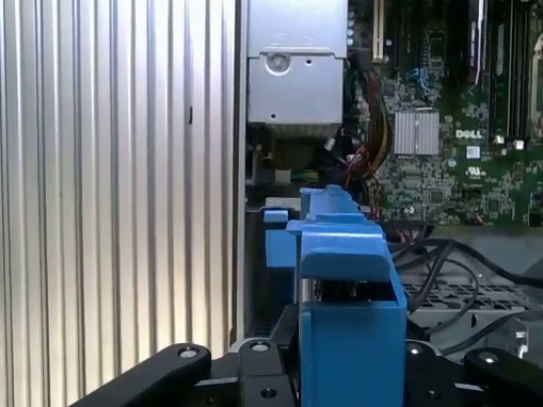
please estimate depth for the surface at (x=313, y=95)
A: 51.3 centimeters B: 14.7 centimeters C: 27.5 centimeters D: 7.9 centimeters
C
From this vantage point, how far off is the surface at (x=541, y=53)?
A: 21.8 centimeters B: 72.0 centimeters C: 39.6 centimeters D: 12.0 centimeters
C
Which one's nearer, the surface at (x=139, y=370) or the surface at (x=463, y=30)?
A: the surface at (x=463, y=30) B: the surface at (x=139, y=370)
B
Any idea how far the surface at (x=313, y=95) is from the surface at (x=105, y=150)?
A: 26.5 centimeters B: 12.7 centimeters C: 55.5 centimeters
A
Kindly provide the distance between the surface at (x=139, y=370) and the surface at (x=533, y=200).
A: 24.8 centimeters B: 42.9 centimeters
B
